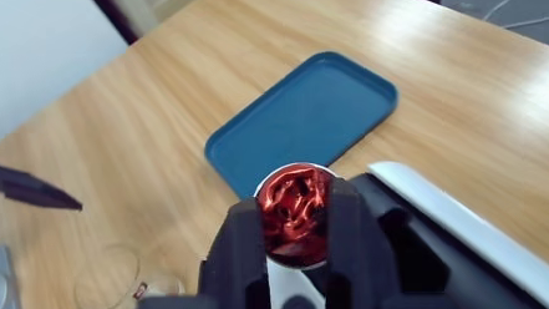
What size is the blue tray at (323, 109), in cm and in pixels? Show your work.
Actual size ≈ 24.1 cm
Edge pixels: (228, 183), (370, 71)
Apparent size = √((370 − 228)² + (183 − 71)²) = 181 px
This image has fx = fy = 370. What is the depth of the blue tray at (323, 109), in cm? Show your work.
Depth = focal length × actual size / apparent size = 370 × 24.1 / 181 = 49.3 cm
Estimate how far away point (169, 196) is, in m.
0.507
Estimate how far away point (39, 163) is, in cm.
64.9
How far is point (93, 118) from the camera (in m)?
0.667
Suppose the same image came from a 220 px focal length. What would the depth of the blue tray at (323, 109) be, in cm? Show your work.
Depth = focal length × actual size / apparent size = 220 × 24.1 / 181 = 29.3 cm
